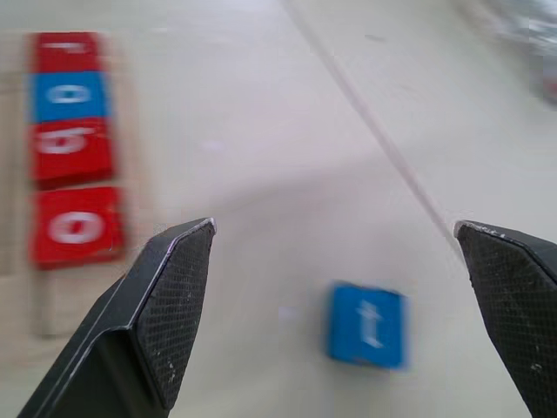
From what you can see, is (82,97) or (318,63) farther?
(318,63)

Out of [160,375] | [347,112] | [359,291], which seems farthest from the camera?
[347,112]

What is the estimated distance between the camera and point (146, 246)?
0.07 meters

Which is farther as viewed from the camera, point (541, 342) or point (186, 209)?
point (186, 209)

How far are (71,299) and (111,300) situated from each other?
0.07 m

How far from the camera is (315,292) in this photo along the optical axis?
5.28 inches

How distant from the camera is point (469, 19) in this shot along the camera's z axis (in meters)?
0.27

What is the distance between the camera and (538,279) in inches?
2.58

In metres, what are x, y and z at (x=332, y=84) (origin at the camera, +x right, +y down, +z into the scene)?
(0.036, -0.078, 0.216)

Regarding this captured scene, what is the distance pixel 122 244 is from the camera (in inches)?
5.21

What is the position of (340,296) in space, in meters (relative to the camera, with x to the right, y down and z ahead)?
(0.025, 0.034, 0.131)

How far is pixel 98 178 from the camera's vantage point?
0.479 feet

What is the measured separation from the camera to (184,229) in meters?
0.08

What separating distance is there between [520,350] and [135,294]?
7.7 centimetres

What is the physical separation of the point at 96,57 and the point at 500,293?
20.4 centimetres

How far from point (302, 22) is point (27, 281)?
0.23 metres

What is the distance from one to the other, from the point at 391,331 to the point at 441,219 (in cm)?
7.3

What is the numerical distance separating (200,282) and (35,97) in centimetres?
13.4

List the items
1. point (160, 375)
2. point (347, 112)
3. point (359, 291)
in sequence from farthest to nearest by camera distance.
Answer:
point (347, 112) > point (359, 291) > point (160, 375)

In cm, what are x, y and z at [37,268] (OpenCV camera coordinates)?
(-8.5, 2.2, 12.2)

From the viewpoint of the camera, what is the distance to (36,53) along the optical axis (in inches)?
6.70

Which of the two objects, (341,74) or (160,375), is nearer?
(160,375)

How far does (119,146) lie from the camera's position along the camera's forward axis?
15.3 centimetres
